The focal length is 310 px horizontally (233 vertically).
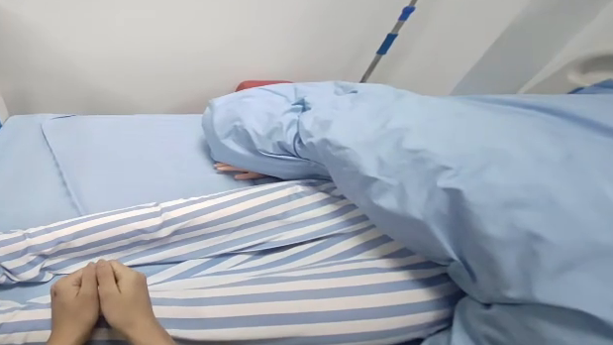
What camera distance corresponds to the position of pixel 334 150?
0.620 meters

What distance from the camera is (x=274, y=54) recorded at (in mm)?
1501

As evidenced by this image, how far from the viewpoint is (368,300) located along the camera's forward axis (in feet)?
1.793

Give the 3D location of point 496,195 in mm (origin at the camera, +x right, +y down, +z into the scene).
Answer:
(188, 26, 503)

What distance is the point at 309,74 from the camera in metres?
1.572

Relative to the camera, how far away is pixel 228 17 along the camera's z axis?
126.6 cm

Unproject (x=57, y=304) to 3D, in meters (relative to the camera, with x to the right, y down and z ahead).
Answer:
(-0.275, 0.221, 0.317)

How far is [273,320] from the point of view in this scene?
47.5 centimetres

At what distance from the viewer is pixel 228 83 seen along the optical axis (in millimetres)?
1480

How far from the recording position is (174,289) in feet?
1.471

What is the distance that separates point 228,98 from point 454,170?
1.518ft

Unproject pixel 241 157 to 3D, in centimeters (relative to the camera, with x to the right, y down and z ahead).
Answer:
(-13.9, -4.3, 78.6)

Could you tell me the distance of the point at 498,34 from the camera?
4.679 ft

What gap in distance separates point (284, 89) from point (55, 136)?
0.672 m

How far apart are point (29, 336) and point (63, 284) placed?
101 millimetres
